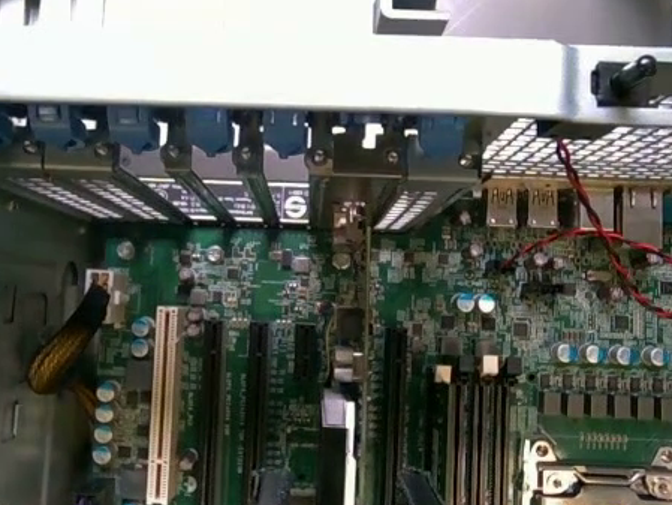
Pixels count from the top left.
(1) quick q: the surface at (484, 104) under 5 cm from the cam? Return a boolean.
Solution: False
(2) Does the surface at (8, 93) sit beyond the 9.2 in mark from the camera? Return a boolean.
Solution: False
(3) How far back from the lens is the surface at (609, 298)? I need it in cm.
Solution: 27.5 cm
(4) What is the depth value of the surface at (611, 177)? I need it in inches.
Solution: 9.7 in
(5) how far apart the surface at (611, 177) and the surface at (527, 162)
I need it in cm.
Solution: 4.3 cm
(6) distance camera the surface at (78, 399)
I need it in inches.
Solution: 10.2 in
